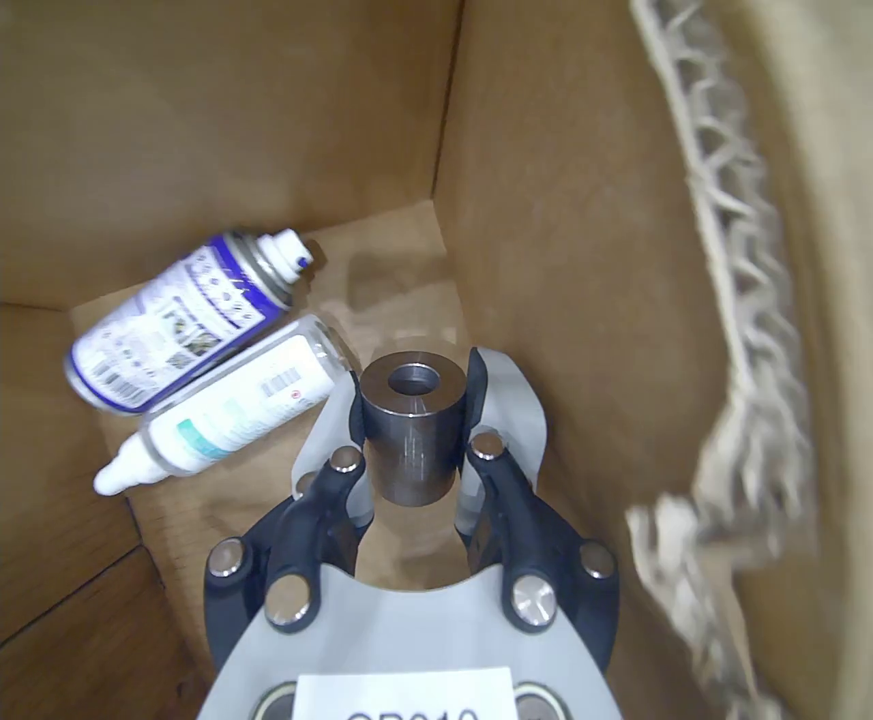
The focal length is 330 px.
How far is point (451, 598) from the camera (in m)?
0.058
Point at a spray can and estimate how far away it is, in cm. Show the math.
Position in the image: (222, 293)
Edge pixels: (81, 396), (299, 238)
Size in the image = √((299 - 81)² + (396 - 238)²) = 269 px
Real size ≈ 11.8 cm
Depth = focal length · real size / size in the image = 330 · 11.8 / 269 = 14.5 cm
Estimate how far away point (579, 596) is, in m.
0.062
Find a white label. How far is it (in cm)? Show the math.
Position in the image: (453, 693)
Edge pixels: (295, 693), (513, 693)
Size in the image = 513 - 295 = 218 px
Real size ≈ 3.4 cm
Depth = focal length · real size / size in the image = 330 · 3.4 / 218 = 5.1 cm
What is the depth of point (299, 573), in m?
0.061
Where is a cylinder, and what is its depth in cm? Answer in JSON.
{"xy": [401, 451], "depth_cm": 10.9}
